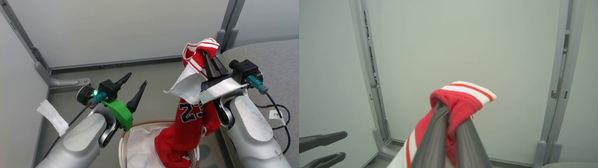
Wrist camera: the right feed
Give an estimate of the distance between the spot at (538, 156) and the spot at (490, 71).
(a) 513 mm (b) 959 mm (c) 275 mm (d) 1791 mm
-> (a) 513 mm
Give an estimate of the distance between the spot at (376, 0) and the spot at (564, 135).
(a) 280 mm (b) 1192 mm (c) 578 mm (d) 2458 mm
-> (b) 1192 mm
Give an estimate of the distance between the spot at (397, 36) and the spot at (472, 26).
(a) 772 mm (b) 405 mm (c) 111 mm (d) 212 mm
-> (b) 405 mm
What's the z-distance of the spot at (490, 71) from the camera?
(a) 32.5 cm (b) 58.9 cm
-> (b) 58.9 cm
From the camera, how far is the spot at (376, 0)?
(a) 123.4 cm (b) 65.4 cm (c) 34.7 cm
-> (b) 65.4 cm
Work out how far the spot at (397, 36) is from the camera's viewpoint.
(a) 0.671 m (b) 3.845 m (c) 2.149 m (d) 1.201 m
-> (a) 0.671 m
